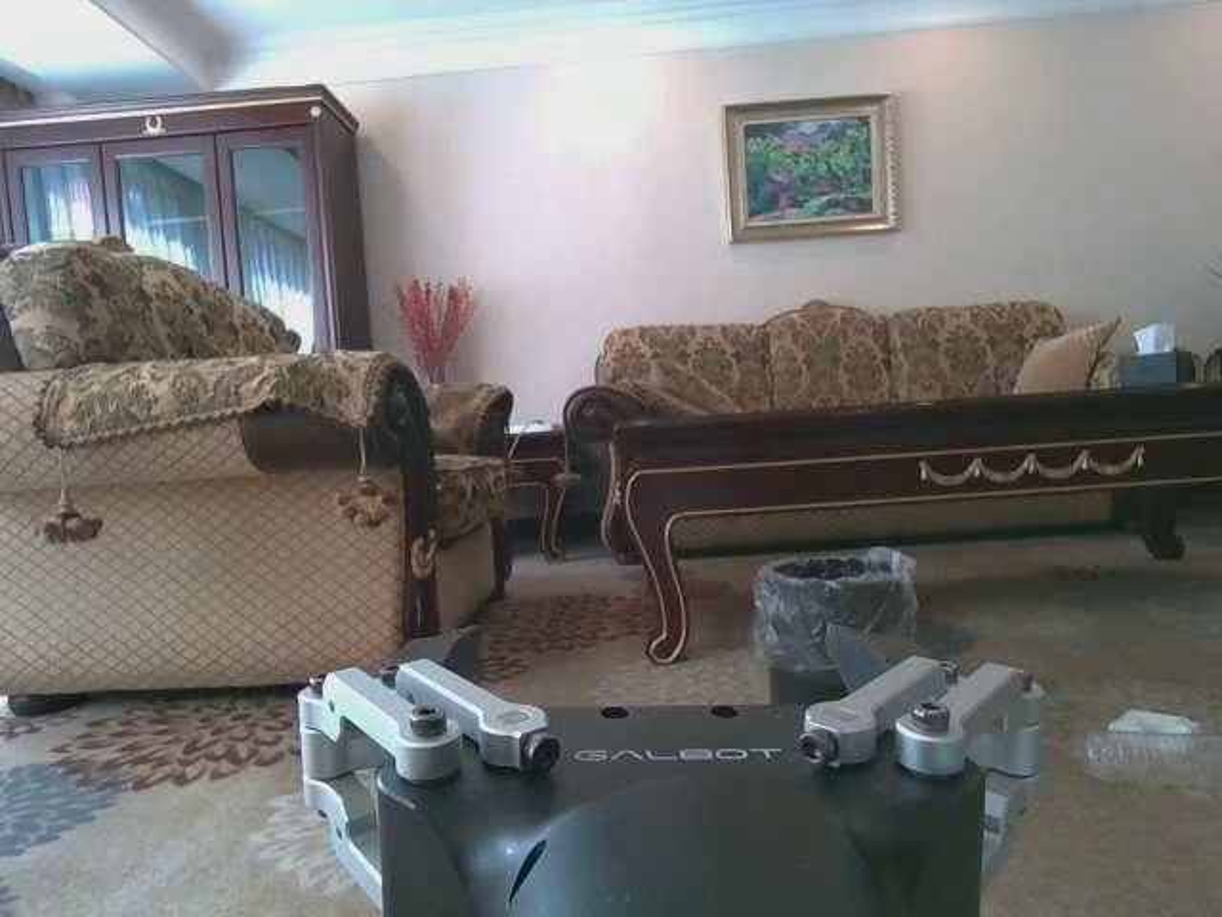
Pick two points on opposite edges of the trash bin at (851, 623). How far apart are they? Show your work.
True span ≈ 21.9 cm
Edges: (755, 635), (914, 616)
Span in the image = √((914 - 755)² + (635 - 616)²) = 160 px
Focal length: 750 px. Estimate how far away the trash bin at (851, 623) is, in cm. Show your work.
Depth = focal length · true span / span in the image = 750 · 21.9 / 160 = 102.7 cm
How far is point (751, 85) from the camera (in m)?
3.488
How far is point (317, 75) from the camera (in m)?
3.564
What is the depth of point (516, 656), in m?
1.671
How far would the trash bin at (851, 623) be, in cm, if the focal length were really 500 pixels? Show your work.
Depth = focal length · true span / span in the image = 500 · 21.9 / 160 = 68.4 cm
